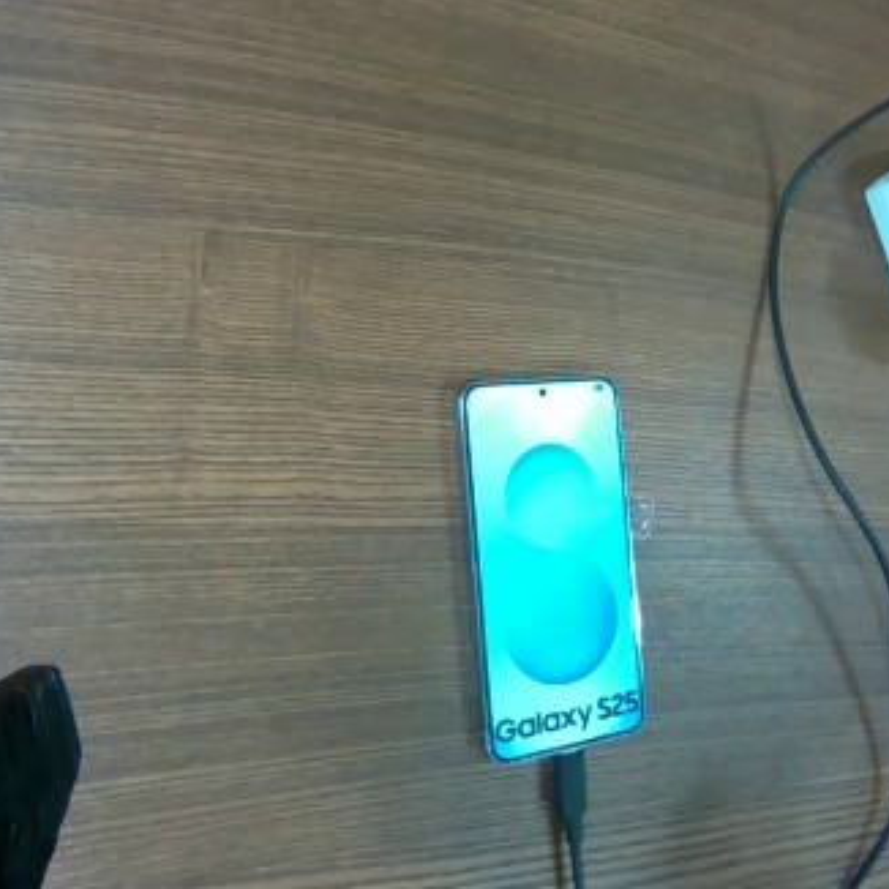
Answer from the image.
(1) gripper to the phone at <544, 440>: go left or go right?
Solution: Right.
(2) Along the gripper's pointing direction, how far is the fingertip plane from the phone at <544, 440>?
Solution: 240 mm.
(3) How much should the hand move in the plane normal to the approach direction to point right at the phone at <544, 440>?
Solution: Right 12 mm, then down 99 mm.
